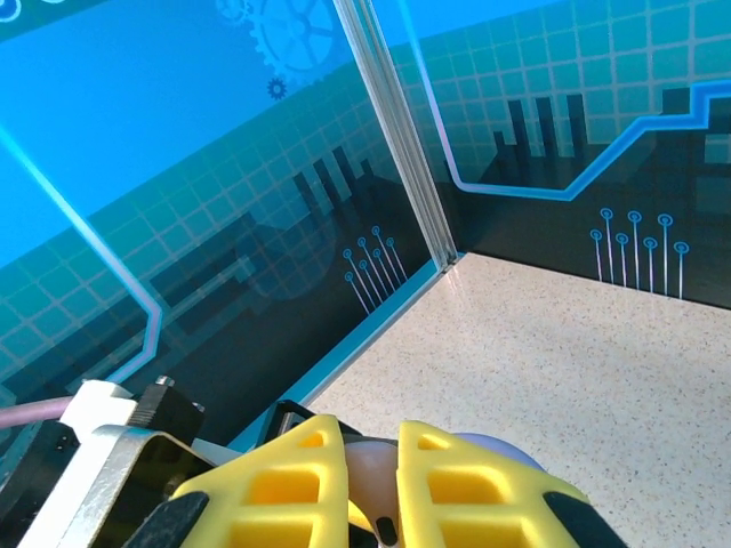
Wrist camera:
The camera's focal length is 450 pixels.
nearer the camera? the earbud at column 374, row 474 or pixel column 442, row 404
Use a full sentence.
Of pixel column 442, row 404 and the earbud at column 374, row 474, the one nearer the lens is the earbud at column 374, row 474.

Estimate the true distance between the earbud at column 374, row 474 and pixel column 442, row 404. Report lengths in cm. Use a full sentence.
The vector from the earbud at column 374, row 474 to pixel column 442, row 404 has a length of 56.1 centimeters.

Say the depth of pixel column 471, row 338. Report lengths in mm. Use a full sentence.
From the lens, pixel column 471, row 338 is about 705 millimeters away.

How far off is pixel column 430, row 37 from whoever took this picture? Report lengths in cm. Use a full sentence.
From the viewpoint of this photo, pixel column 430, row 37 is 65.8 centimeters away.

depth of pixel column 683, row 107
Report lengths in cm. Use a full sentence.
Seen from the camera, pixel column 683, row 107 lies at a depth of 47.6 centimeters.

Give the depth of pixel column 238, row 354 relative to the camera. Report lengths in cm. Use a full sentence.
Pixel column 238, row 354 sits 72.0 centimeters from the camera.

